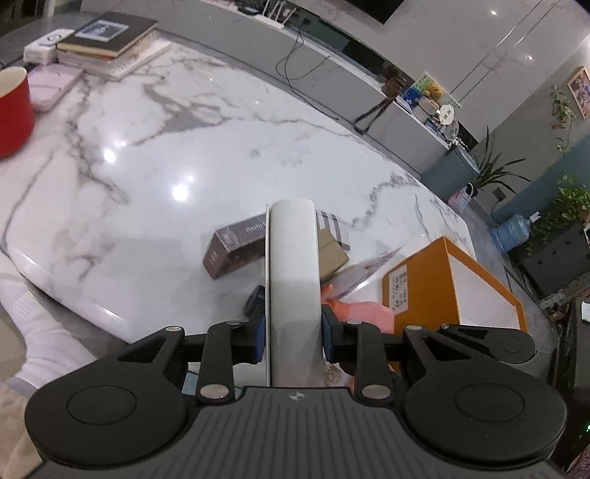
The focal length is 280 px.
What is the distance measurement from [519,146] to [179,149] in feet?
8.292

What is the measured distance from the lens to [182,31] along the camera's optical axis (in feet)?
4.317

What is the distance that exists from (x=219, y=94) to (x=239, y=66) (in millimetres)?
1317

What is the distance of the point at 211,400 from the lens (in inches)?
2.18

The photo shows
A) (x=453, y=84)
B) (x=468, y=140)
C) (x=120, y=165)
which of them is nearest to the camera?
(x=120, y=165)

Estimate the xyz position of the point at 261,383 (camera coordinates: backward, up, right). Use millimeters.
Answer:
(-237, -130, -33)

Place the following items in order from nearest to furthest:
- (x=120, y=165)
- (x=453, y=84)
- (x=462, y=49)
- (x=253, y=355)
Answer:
(x=253, y=355) < (x=120, y=165) < (x=462, y=49) < (x=453, y=84)

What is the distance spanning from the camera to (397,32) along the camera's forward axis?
1.329 meters

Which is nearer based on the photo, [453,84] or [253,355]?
[253,355]

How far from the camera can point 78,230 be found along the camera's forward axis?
212 mm

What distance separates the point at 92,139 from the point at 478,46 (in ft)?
7.192

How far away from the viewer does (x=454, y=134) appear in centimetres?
175.2

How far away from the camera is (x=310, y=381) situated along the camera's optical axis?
0.386 ft

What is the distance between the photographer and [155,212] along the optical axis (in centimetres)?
26.9

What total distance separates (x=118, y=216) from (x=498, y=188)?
280.4 cm

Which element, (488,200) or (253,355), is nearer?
(253,355)

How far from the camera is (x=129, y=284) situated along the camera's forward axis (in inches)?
8.64

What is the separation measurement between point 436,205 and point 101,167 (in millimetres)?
738

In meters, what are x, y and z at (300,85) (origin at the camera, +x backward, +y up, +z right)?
(-1.568, 1.040, 0.026)

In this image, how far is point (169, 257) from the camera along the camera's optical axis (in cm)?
25.4

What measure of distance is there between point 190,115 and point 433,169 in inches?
71.39

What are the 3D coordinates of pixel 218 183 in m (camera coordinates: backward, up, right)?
(-0.334, 0.079, -0.099)
